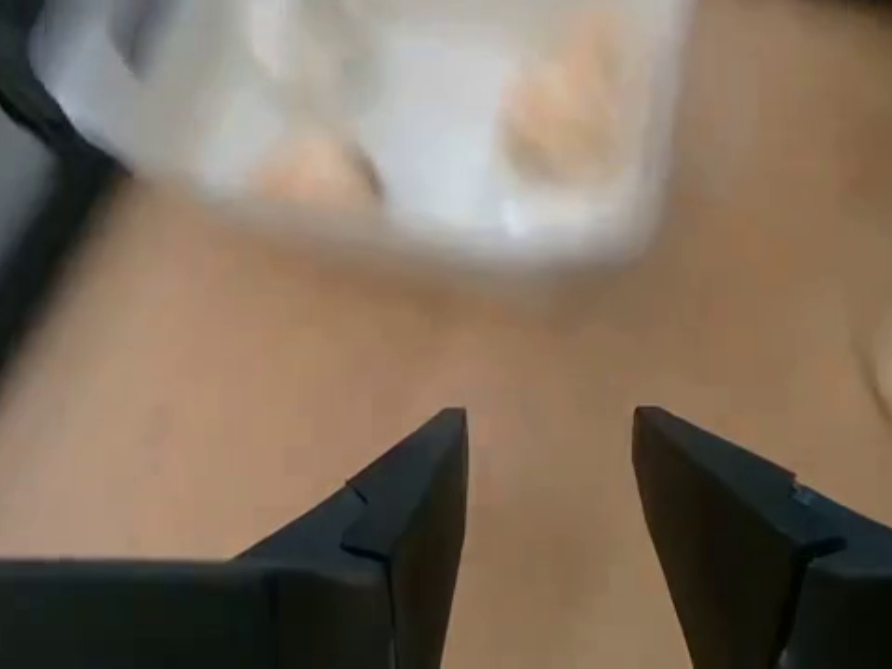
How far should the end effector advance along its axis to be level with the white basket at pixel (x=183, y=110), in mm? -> About 157 mm.
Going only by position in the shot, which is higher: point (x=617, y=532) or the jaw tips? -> The jaw tips.
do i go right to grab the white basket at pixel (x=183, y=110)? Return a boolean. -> False
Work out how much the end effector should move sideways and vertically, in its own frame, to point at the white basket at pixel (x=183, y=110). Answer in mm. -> 135 mm left and 60 mm up.
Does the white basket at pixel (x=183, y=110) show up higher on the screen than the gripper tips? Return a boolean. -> True.
